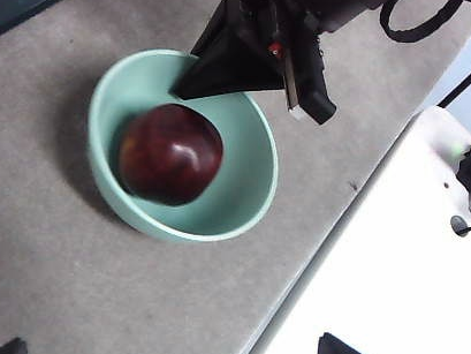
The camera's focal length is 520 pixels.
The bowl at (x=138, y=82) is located 24 centimeters from the end effector's fingertips.
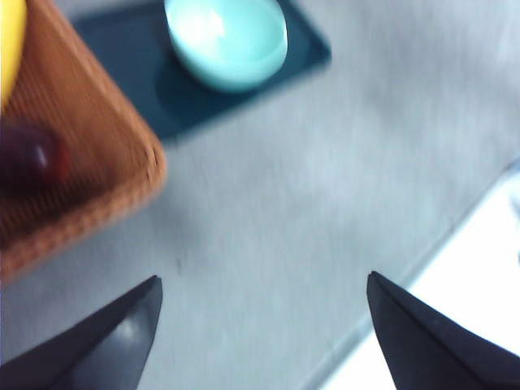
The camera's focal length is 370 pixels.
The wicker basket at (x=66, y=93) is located 28 centimeters from the end effector's fingertips.
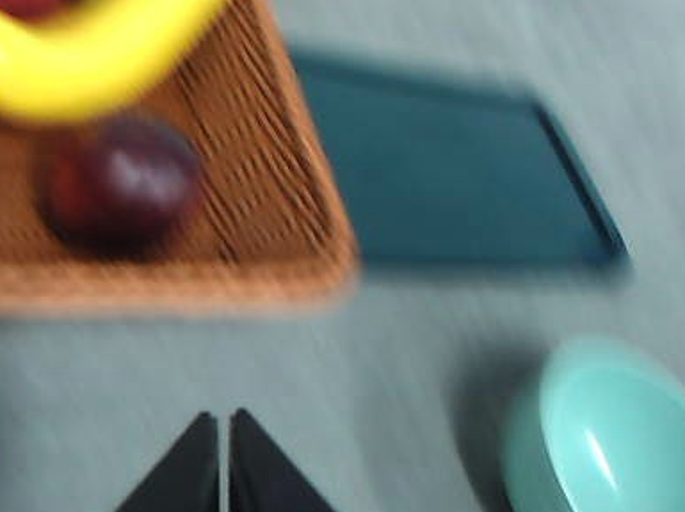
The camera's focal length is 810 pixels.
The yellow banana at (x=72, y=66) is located 25 centimeters from the end effector's fingertips.
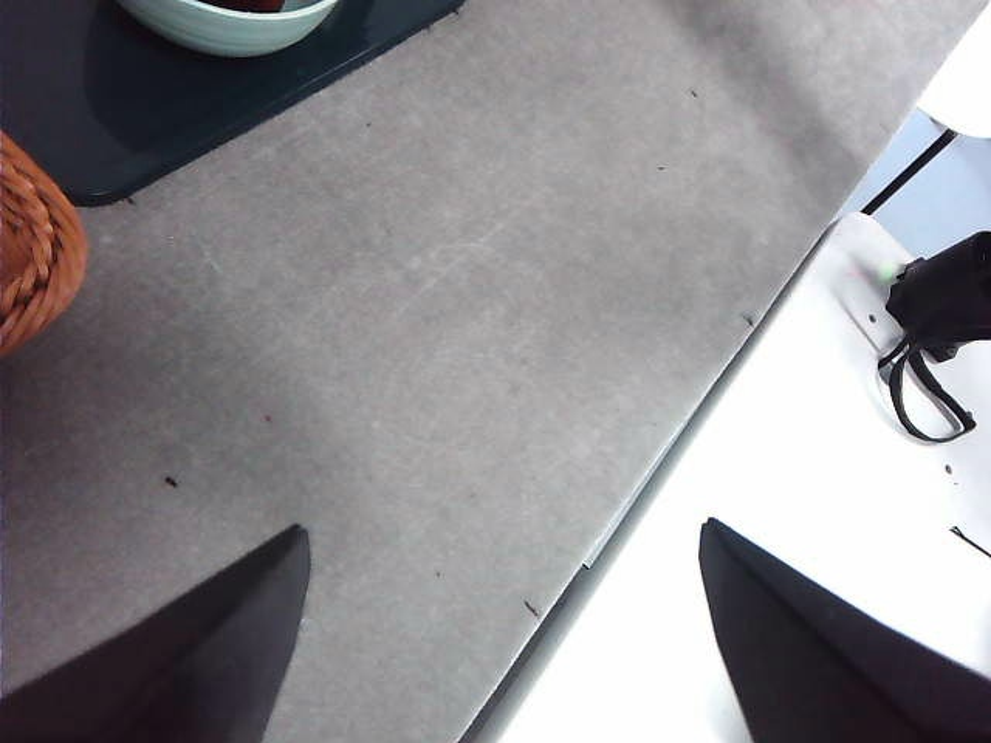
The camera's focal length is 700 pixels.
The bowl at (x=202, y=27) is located 28 centimeters from the end effector's fingertips.
